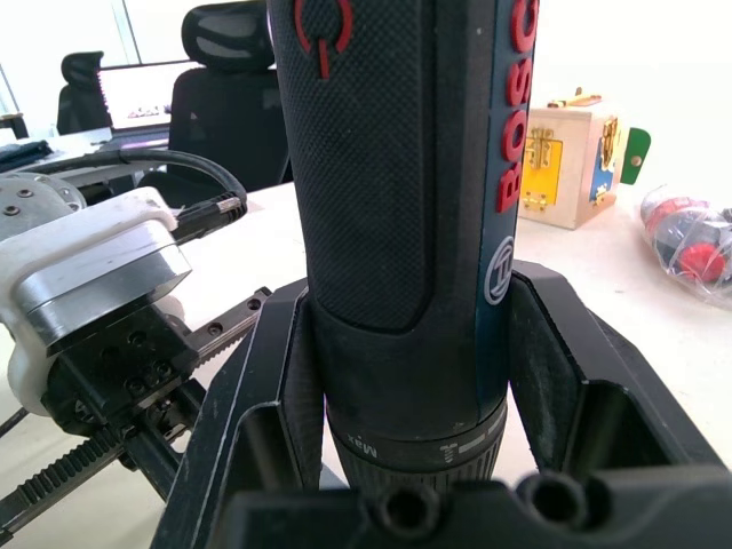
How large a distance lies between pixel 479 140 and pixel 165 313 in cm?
13.7

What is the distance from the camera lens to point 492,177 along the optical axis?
0.064 meters

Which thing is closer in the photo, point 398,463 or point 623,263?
point 398,463

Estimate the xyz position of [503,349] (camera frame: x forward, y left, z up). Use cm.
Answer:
(8.3, -2.5, -1.4)

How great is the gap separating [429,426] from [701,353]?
0.972ft

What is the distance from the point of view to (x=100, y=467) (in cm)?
15.6

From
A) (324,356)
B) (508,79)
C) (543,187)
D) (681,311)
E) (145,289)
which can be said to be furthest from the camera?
(543,187)

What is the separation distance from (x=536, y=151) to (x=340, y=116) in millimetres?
490

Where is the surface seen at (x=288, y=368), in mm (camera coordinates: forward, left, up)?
(67, 12, -14)

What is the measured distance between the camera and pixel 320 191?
0.219 feet

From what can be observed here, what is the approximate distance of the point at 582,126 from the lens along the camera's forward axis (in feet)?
1.508

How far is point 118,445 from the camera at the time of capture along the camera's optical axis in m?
0.155

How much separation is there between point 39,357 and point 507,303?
0.426ft

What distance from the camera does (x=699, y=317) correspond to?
0.329 metres

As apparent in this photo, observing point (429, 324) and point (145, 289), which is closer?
point (429, 324)

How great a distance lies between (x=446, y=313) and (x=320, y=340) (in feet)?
0.084

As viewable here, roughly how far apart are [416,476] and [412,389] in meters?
0.020

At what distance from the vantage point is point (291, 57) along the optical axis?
0.061 m

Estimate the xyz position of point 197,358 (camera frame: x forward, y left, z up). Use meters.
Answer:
(0.144, 0.056, -0.028)

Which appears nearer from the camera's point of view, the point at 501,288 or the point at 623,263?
the point at 501,288

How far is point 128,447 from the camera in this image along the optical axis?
13.4 centimetres

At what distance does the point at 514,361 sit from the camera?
8.3 cm

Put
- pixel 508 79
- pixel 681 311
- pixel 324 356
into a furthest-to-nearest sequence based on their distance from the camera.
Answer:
1. pixel 681 311
2. pixel 324 356
3. pixel 508 79
